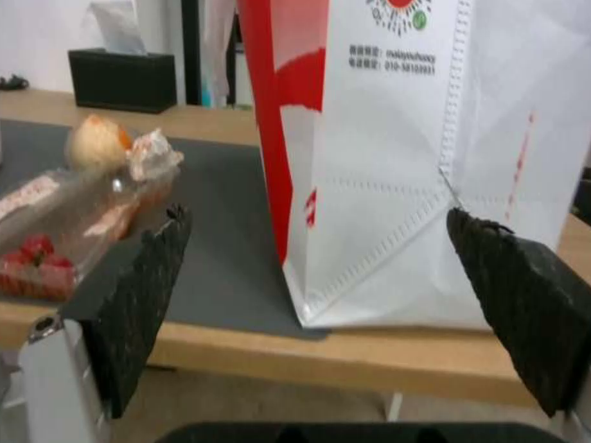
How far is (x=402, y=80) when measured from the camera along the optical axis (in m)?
0.211

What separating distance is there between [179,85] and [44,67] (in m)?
0.345

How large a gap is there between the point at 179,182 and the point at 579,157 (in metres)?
0.454

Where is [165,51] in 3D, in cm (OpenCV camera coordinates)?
(-40.2, -39.6, 95.9)

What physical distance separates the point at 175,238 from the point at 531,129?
24.2 cm

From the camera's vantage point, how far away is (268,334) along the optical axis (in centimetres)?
25.9

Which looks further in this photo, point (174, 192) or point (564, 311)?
point (174, 192)

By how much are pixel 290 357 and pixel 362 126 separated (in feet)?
0.479

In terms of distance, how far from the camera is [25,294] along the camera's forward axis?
0.271 m

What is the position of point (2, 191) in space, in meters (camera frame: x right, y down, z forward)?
(-0.377, -0.029, 0.400)

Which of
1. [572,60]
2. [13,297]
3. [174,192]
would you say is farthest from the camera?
[174,192]

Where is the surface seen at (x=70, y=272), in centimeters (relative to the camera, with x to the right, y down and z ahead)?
(-19.0, 3.2, 26.4)

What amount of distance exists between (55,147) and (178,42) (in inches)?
23.50

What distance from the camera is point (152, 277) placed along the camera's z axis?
0.324 ft

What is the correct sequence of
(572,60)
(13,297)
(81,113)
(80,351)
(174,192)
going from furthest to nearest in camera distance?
1. (81,113)
2. (174,192)
3. (13,297)
4. (572,60)
5. (80,351)

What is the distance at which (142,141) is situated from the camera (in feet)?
1.441

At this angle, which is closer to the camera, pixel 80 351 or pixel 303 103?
pixel 80 351

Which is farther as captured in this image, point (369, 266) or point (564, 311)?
point (369, 266)

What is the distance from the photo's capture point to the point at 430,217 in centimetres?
22.9

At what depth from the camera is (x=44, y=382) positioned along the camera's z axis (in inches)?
2.57

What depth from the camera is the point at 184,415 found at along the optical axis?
3.438 ft

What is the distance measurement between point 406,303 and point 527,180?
111 millimetres

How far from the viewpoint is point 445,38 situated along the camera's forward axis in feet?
0.675
